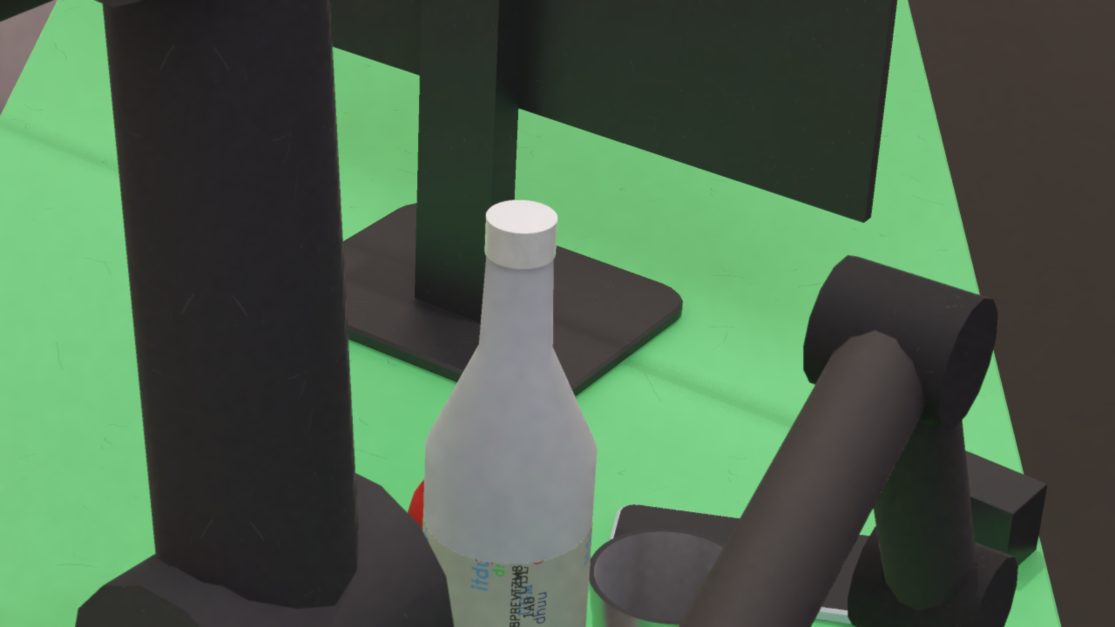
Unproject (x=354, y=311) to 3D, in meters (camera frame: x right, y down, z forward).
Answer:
(-0.125, -0.001, 1.590)

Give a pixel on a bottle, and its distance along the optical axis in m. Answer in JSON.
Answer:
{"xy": [513, 449], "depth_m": 1.103}

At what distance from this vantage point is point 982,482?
139.3cm

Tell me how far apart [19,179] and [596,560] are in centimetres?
67.5

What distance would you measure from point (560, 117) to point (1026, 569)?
0.378m

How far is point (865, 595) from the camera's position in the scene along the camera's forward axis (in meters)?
1.139

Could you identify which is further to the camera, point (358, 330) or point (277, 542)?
point (358, 330)

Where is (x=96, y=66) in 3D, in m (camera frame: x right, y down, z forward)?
(-0.341, -0.183, 1.908)

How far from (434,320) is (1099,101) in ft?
8.767

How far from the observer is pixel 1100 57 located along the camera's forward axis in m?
4.217

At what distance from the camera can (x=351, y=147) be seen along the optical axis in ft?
5.941

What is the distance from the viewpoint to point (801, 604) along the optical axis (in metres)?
0.909

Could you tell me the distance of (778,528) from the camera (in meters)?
0.922

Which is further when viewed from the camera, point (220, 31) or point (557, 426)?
point (557, 426)

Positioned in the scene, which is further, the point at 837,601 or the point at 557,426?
the point at 837,601

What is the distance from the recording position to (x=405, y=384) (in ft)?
5.043

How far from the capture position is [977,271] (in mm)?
3556

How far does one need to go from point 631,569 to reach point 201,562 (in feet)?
1.154
